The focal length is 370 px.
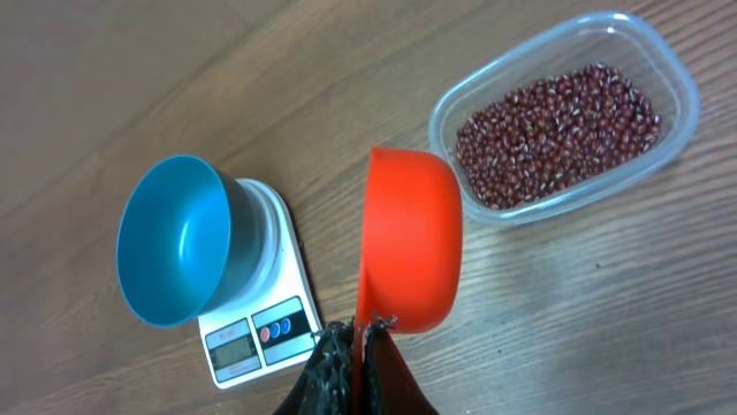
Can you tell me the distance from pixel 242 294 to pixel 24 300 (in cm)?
56.8

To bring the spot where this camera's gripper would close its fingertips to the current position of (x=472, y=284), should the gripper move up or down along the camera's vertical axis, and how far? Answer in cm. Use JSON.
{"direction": "down", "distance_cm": 3.3}

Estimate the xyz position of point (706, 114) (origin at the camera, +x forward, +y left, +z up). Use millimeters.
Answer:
(272, -251, 67)

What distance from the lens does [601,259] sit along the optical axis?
28.5 centimetres

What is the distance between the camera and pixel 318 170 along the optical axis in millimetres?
421

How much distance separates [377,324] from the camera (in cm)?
8.9

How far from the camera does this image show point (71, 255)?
61.9 centimetres

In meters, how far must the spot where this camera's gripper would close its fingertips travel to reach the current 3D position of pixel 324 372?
0.029

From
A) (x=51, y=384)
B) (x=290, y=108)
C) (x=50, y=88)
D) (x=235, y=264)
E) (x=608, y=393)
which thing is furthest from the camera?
(x=51, y=384)

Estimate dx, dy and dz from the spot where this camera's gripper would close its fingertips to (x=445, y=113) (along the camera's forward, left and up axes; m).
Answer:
(0.197, -0.062, 0.107)

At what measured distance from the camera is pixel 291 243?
0.393 m

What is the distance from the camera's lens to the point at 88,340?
0.559 meters

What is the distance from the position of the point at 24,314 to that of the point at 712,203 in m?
0.955

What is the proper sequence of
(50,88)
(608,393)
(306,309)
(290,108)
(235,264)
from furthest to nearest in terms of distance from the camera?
(50,88)
(290,108)
(306,309)
(235,264)
(608,393)

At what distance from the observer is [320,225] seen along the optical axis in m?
0.406

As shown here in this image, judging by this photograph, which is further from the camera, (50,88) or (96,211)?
(96,211)

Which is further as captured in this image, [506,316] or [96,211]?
[96,211]

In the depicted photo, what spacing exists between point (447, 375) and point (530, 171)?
0.185 metres

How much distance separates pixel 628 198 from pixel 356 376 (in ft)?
0.969

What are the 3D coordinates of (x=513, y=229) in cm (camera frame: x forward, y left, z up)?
(31.8, -12.6, -2.1)

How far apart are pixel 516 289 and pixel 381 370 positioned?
0.893 feet

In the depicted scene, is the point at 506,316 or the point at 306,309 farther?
the point at 306,309

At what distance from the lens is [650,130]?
251 millimetres

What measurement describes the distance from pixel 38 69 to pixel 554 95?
2.012 ft

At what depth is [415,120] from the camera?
37.8cm

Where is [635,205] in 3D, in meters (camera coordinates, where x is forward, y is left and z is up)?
(0.282, -0.205, 0.000)

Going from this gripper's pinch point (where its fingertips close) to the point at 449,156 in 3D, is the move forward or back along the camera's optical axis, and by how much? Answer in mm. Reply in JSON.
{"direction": "forward", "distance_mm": 203}
